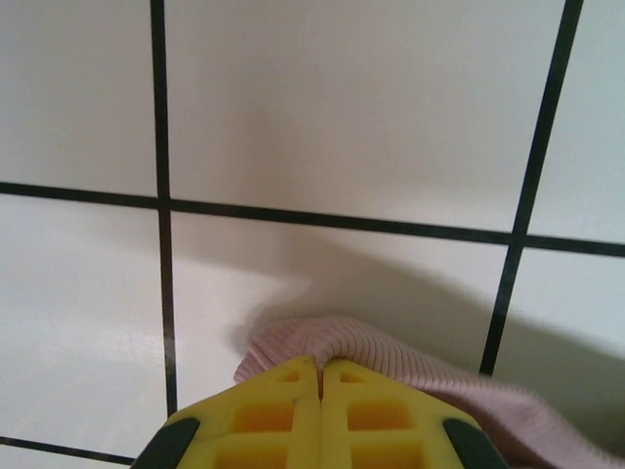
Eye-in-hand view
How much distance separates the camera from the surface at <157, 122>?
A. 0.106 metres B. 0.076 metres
A
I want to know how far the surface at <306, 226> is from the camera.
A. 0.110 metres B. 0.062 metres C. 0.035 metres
A
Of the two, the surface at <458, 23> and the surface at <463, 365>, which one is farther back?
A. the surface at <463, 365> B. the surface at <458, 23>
A
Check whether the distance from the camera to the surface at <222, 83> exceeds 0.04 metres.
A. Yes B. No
A
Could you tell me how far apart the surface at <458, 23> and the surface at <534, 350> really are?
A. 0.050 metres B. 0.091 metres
B
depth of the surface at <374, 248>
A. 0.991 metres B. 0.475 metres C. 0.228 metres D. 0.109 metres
D
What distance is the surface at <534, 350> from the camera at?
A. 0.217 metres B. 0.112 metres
B
